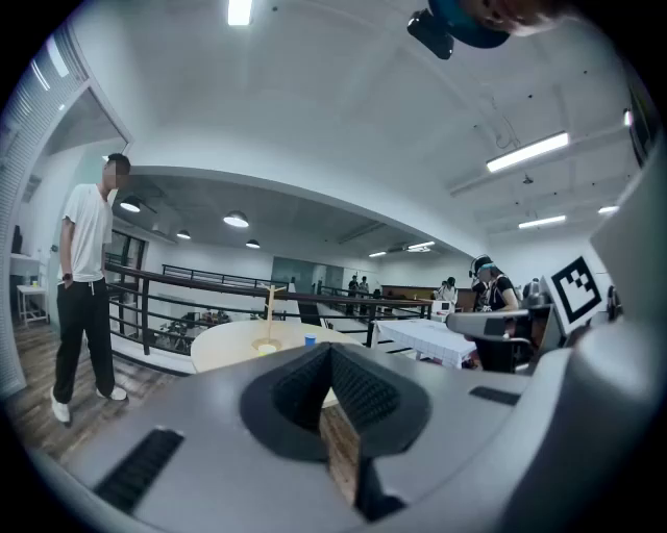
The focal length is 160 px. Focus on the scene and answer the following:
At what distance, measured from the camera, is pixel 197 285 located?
1239mm

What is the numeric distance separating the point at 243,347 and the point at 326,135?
257.8 centimetres

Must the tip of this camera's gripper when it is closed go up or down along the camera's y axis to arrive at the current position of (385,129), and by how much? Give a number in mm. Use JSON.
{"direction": "up", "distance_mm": 2236}

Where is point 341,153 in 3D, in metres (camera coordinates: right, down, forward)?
(0.126, -1.577, 1.928)

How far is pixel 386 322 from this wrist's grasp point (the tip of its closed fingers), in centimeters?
186.2

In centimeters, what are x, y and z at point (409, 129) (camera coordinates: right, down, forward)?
(122.8, -219.2, 190.3)

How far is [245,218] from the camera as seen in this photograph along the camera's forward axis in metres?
2.89

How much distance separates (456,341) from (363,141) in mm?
2862

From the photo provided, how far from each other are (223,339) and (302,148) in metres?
2.16

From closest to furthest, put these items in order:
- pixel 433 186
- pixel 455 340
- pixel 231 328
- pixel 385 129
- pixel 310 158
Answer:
pixel 231 328 < pixel 455 340 < pixel 310 158 < pixel 385 129 < pixel 433 186

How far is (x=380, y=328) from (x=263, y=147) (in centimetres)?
247.2

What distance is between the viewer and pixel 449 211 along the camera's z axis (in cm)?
296.2

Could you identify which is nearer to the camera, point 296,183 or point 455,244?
point 296,183

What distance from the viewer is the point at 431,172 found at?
2.78 metres

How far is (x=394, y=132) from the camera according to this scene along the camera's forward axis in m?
2.01

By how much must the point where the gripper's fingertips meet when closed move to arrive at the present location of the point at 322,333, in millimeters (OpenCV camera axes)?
(-83, 471, 1050)

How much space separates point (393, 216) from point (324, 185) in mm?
1092

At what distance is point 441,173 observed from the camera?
9.283 feet

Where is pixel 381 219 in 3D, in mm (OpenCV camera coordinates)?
(736, -697, 2227)

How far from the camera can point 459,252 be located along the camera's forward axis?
306.6 centimetres

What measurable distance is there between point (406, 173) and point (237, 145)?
8.761 ft

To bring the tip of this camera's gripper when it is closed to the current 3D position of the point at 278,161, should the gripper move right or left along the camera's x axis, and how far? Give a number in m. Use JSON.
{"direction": "left", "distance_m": 0.628}

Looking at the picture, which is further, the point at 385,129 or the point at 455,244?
the point at 455,244

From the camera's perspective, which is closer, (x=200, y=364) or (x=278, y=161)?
(x=200, y=364)

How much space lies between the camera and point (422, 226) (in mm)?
2442

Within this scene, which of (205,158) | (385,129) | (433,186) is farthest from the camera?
(433,186)

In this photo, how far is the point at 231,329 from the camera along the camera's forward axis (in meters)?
0.90
